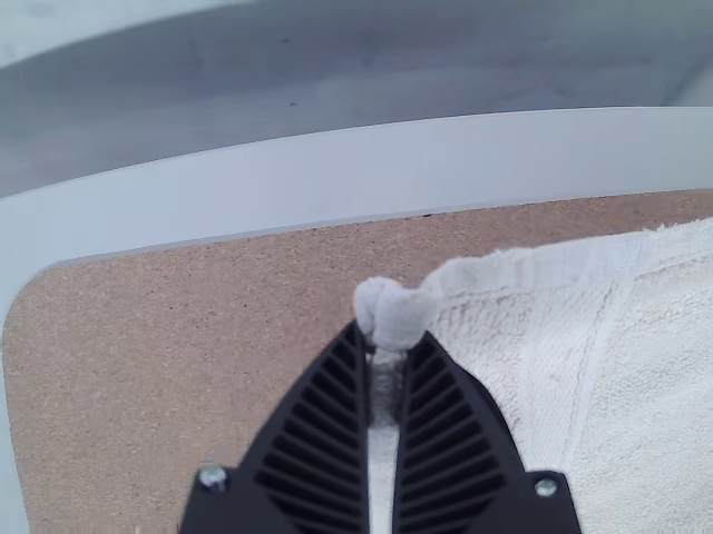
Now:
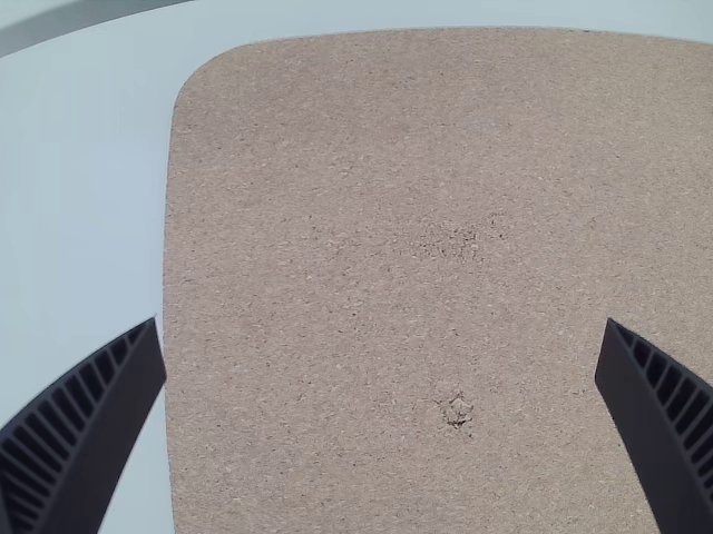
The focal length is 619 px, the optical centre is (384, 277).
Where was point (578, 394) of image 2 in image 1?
out of view
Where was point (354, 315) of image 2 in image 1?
out of view
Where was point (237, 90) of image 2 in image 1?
[51, 327]
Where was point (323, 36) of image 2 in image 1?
[124, 256]
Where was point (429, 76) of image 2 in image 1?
[232, 309]
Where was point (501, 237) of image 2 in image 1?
hidden
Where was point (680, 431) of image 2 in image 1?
on the gripper
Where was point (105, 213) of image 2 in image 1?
out of view
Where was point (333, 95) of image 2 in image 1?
[136, 338]
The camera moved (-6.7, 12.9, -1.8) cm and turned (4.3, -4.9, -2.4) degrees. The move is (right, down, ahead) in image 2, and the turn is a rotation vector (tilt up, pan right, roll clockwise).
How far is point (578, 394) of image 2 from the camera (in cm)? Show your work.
Same point in image 1: out of view, so can't triangulate
Depth: about 24.0 cm
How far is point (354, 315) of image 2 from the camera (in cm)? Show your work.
Same point in image 1: out of view, so can't triangulate
Depth: about 24.9 cm
